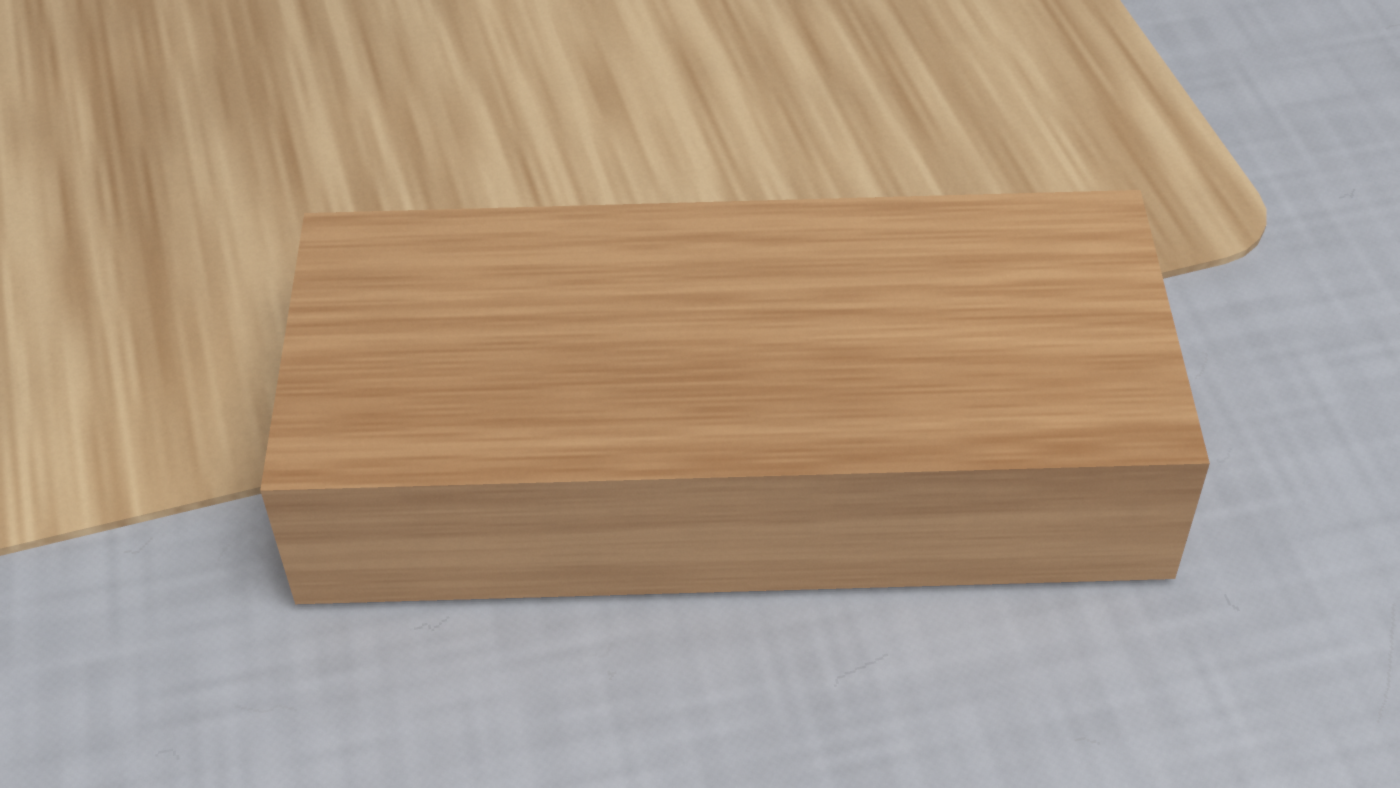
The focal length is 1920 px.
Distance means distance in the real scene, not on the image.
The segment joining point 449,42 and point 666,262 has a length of 0.090 metres.
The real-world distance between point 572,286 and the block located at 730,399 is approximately 0.029 metres.
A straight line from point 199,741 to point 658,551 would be 0.062 metres long.
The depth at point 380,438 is 0.239 metres.
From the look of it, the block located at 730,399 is 0.242 metres from the camera.
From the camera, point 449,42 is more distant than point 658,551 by 0.082 metres.
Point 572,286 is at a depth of 0.255 metres.
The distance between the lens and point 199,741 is 0.240 metres.
